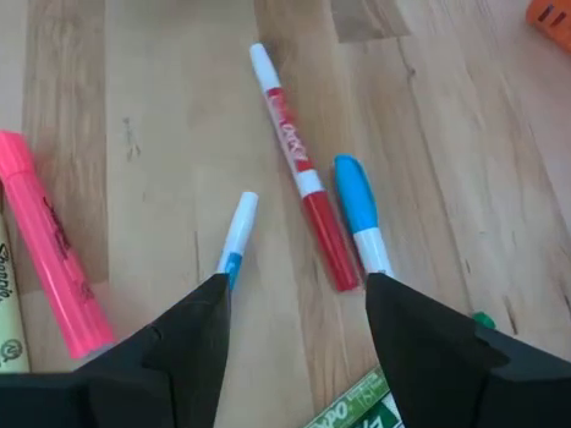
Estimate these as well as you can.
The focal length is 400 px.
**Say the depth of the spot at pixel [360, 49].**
0.221m

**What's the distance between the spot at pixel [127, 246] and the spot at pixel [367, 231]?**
0.113m

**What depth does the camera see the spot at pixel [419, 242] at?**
0.191m

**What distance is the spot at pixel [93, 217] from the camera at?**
0.190m

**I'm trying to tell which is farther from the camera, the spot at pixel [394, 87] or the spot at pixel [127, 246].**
the spot at pixel [394, 87]

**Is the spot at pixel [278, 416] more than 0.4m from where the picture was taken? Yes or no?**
no

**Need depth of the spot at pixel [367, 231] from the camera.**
0.181m

